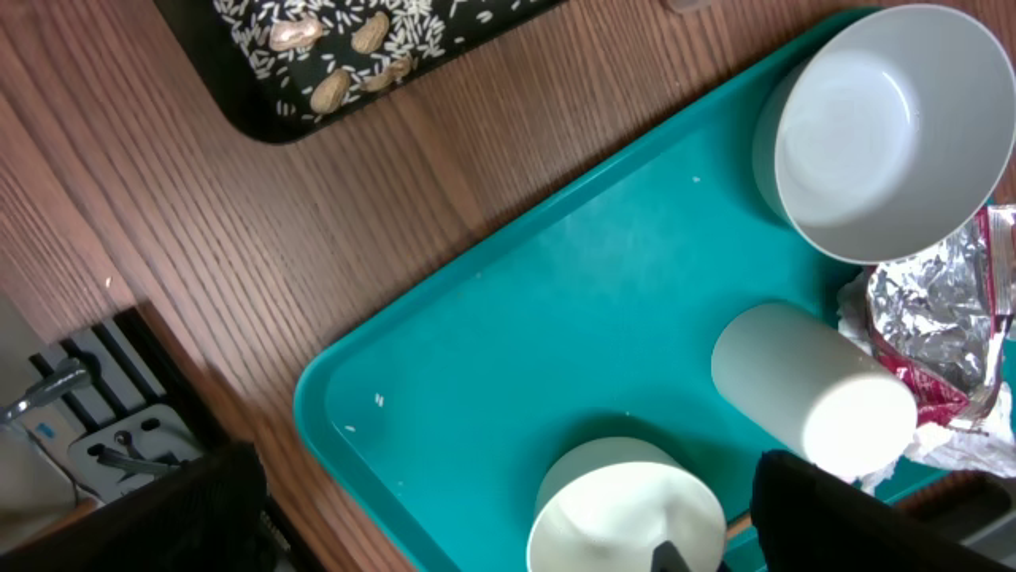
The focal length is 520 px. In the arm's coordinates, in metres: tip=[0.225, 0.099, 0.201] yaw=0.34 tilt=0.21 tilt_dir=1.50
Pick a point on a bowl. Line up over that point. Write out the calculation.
Bowl: pixel (886, 129)
Going straight down, the gripper lands at: (479, 251)
Error right in the picture ≈ 0.229 m
Error up in the picture ≈ 0.068 m
Picture right, in the arm's axes = (cos(yaw), sin(yaw)) = (cos(0.34), sin(0.34)) = (0.943, 0.333)
Picture up, in the arm's axes = (-sin(yaw), cos(yaw)) = (-0.333, 0.943)
Move = error right * picture right + error up * picture up = 0.229 * (0.943, 0.333) + 0.068 * (-0.333, 0.943) = (0.193, 0.140) m
New position = tip + move = (0.225, 0.099) + (0.193, 0.140) = (0.418, 0.239) m
Distance to move = sqrt(0.193^2 + 0.140^2) = 0.238 m
Lined up to begin with (within 0.02 m)? 0.238 >= 0.02, so no
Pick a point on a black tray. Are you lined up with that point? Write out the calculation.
Black tray: pixel (262, 100)
Going straight down, the gripper lands at: (479, 251)
Error right in the picture ≈ -0.111 m
Error up in the picture ≈ 0.080 m
Picture right, in the arm's axes = (cos(yaw), sin(yaw)) = (cos(0.34), sin(0.34)) = (0.943, 0.333)
Picture up, in the arm's axes = (-sin(yaw), cos(yaw)) = (-0.333, 0.943)
Move = error right * picture right + error up * picture up = -0.111 * (0.943, 0.333) + 0.080 * (-0.333, 0.943) = (-0.131, 0.038) m
New position = tip + move = (0.225, 0.099) + (-0.131, 0.038) = (0.094, 0.137) m
Distance to move = sqrt((-0.131)^2 + 0.038^2) = 0.136 m
Lined up (within 0.02 m)? 0.136 >= 0.02, so no
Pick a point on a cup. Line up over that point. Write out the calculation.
Cup: pixel (796, 375)
Going straight down, the gripper lands at: (479, 251)
Error right in the picture ≈ 0.157 m
Error up in the picture ≈ -0.053 m
Picture right, in the arm's axes = (cos(yaw), sin(yaw)) = (cos(0.34), sin(0.34)) = (0.943, 0.333)
Picture up, in the arm's axes = (-sin(yaw), cos(yaw)) = (-0.333, 0.943)
Move = error right * picture right + error up * picture up = 0.157 * (0.943, 0.333) + (-0.053) * (-0.333, 0.943) = (0.166, 0.002) m
New position = tip + move = (0.225, 0.099) + (0.166, 0.002) = (0.391, 0.101) m
Distance to move = sqrt(0.166^2 + 0.002^2) = 0.166 m
Lined up to begin with (within 0.02 m)? 0.166 >= 0.02, so no
